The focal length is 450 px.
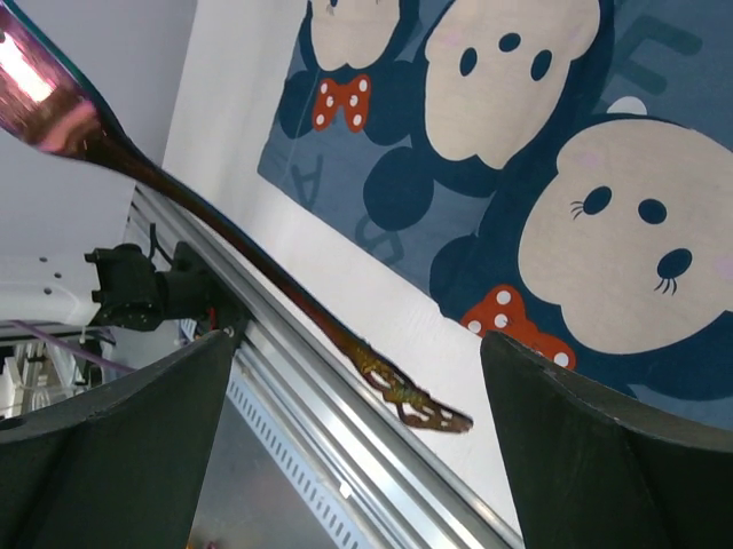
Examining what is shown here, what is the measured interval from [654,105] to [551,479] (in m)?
0.247

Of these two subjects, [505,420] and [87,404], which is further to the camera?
[505,420]

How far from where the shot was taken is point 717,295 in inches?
9.30

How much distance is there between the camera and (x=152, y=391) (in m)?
0.094

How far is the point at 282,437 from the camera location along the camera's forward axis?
0.491m

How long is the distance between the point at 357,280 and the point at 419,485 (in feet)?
0.601

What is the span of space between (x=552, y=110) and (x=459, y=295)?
14.2cm

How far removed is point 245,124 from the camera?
0.538 m

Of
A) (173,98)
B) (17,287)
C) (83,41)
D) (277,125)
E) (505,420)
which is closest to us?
(505,420)

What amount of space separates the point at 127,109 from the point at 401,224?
0.562 metres

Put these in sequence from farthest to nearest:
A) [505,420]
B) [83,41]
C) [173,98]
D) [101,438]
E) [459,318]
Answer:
[173,98]
[83,41]
[459,318]
[505,420]
[101,438]

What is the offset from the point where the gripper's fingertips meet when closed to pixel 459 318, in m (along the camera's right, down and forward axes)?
(0.074, 0.010, 0.189)

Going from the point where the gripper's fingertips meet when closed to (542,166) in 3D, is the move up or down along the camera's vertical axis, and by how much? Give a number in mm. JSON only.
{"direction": "up", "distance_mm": 95}

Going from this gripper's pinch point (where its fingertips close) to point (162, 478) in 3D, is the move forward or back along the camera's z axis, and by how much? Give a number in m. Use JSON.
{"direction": "back", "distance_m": 0.051}

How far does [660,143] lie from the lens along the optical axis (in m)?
0.252

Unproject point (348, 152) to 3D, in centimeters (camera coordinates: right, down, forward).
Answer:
(-1.6, -11.8, 41.9)

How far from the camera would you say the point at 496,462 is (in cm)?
32.4

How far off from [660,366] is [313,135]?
356mm

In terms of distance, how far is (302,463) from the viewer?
46.9 cm

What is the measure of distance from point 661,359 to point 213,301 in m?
0.480

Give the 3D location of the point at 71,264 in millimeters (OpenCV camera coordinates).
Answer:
(-302, -14, 455)

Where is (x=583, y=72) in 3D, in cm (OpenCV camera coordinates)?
(13.6, -12.9, 27.8)

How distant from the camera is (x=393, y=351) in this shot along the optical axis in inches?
15.27

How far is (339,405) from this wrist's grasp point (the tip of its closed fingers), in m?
0.304

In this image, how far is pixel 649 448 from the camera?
0.209 feet

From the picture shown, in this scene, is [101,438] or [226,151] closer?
[101,438]

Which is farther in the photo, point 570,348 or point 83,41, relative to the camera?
point 83,41
